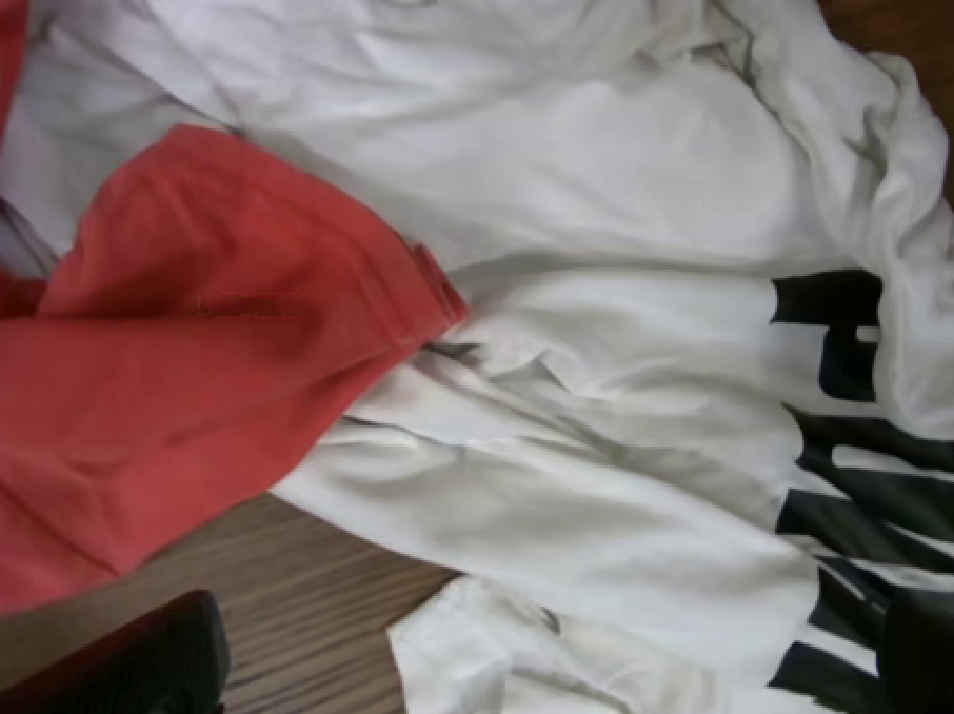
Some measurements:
Could you estimate how far the red fabric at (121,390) is from the camera? Answer: around 17.9 cm
How big is the sideways gap from the hand to the red fabric, and which way? Answer: 11.8 cm left
